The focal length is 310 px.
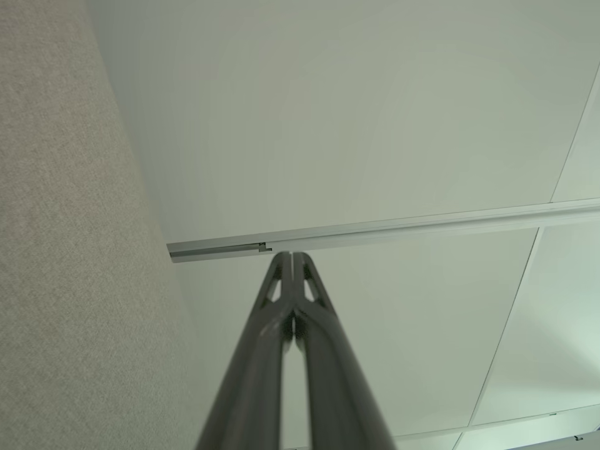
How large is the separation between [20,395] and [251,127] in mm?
487

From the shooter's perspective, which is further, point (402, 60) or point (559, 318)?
point (559, 318)

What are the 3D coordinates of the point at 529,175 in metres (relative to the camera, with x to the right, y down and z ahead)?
(0.461, -0.099, 0.613)

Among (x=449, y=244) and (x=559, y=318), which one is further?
(x=559, y=318)

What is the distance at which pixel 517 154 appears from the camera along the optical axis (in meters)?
0.59

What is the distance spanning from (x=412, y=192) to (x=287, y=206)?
0.26 m

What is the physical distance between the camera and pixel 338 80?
529mm

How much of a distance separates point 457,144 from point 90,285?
0.61 metres

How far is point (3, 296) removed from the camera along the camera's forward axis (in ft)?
0.52

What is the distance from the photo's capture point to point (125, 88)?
0.52 metres

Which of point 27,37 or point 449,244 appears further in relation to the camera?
point 449,244

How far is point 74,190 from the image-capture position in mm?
222

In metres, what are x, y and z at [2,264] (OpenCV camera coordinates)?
(-0.161, 0.021, 0.159)

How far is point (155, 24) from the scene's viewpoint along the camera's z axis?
47.6cm

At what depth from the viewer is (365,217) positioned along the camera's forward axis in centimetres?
66.0

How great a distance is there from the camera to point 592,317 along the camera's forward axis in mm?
858

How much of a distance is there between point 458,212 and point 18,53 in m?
0.70

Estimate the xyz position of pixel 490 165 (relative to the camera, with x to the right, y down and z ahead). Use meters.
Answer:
(0.372, -0.117, 0.600)

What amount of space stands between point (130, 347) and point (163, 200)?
1.315ft

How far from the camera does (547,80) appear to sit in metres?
0.52

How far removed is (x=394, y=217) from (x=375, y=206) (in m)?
0.05

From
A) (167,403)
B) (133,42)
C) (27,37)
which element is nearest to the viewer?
(27,37)

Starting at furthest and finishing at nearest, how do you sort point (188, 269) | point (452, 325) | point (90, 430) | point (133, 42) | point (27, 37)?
point (452, 325)
point (188, 269)
point (133, 42)
point (90, 430)
point (27, 37)
